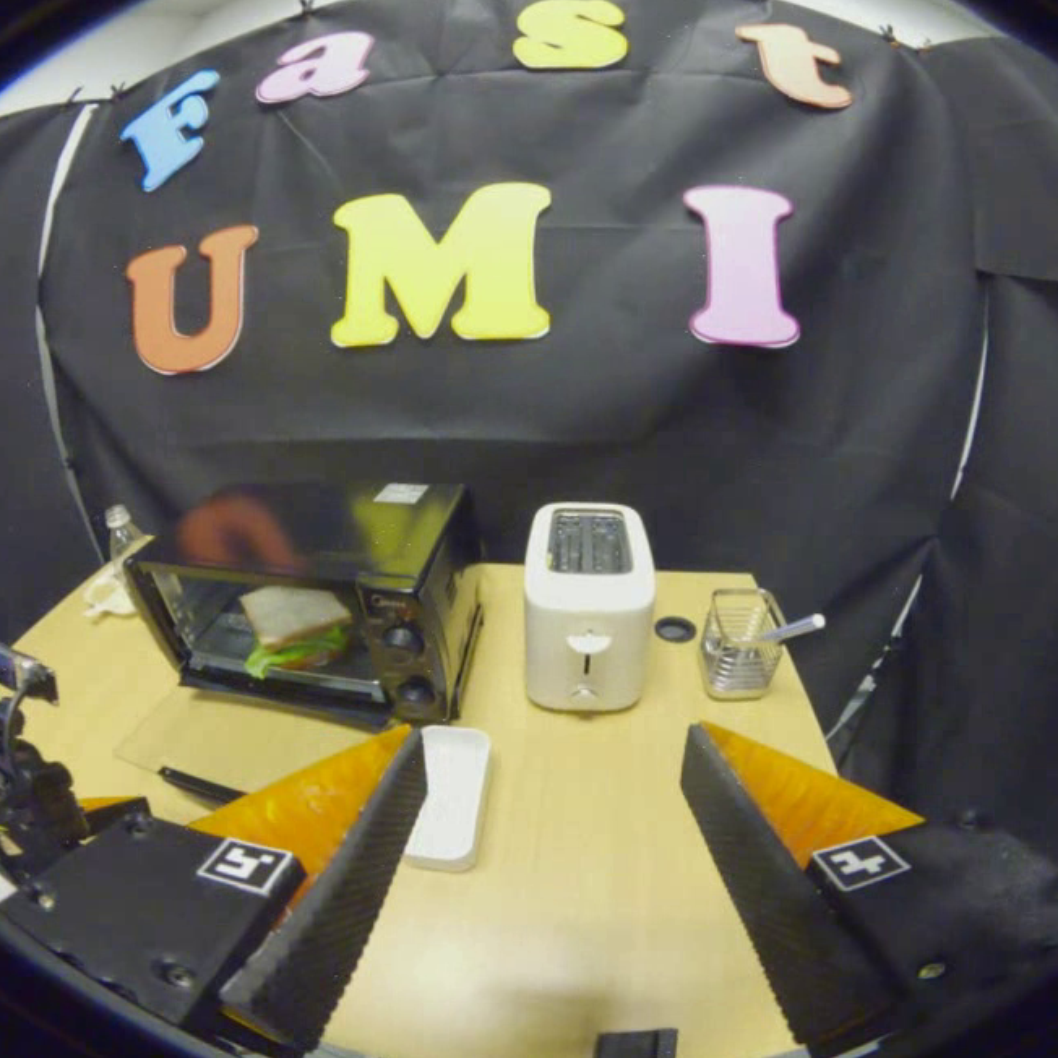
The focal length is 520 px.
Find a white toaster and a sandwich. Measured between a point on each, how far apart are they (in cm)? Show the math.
White toaster: at (588, 544), depth: about 52.4 cm
Sandwich: at (301, 617), depth: about 50.0 cm
Difference in the image plane: about 30.9 cm
Depth difference = 52.4 - 50.0 = 2.4 cm
Straight-line distance = sqrt(difference in the image plane^2 + depth difference^2) = sqrt(30.9^2 + 2.4^2) = 31.0 cm
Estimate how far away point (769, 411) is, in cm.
72.5
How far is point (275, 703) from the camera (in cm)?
48.0
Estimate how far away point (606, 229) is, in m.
0.644
